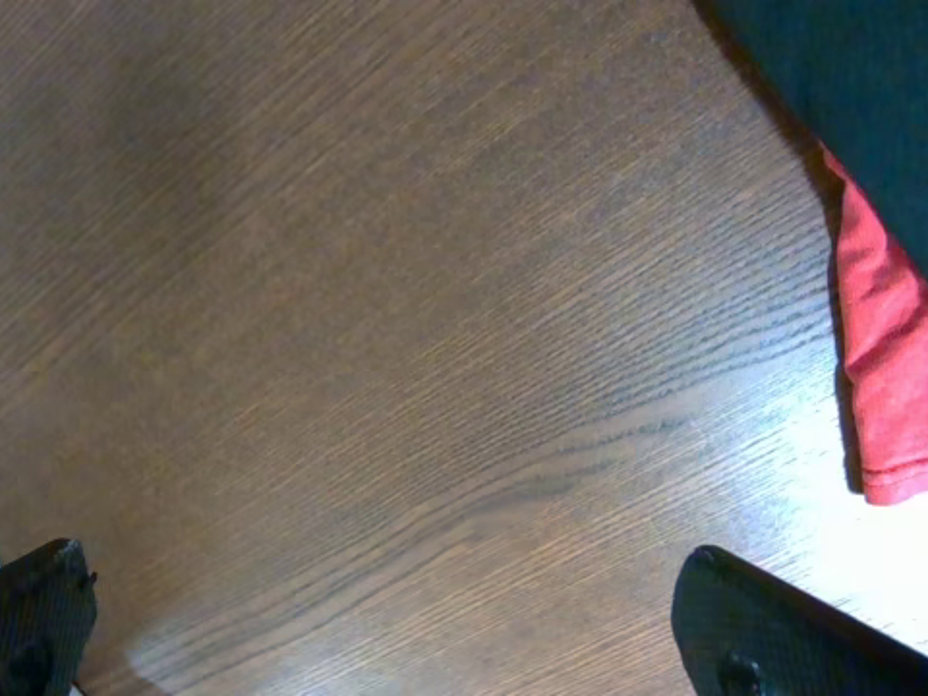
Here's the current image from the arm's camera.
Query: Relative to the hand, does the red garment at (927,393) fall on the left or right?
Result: Right.
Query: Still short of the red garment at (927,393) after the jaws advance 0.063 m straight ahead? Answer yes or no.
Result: Yes
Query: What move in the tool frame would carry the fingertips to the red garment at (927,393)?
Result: 0.197 m right, 0.039 m down, 0.128 m forward.
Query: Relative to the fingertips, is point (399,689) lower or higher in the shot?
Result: Lower.
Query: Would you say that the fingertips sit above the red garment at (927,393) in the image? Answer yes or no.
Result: No.
